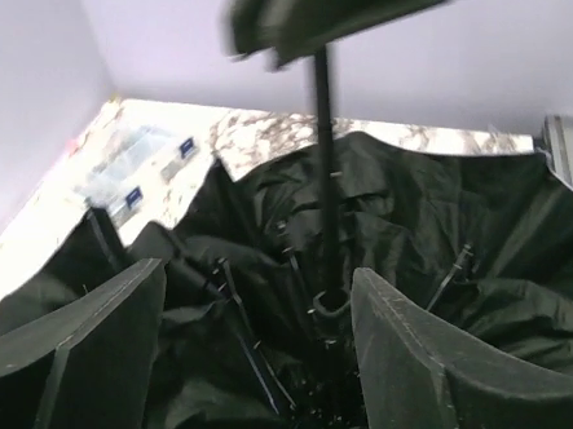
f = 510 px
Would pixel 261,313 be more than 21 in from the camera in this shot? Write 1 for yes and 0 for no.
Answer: 0
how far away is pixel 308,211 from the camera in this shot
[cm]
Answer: Its depth is about 41.3 cm.
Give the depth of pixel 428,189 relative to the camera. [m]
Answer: It's 0.445 m away.
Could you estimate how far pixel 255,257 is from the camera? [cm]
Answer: Somewhere near 37.7 cm.
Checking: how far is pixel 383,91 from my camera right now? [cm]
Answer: Approximately 81.4 cm.
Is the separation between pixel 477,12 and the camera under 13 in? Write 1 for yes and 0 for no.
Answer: 0
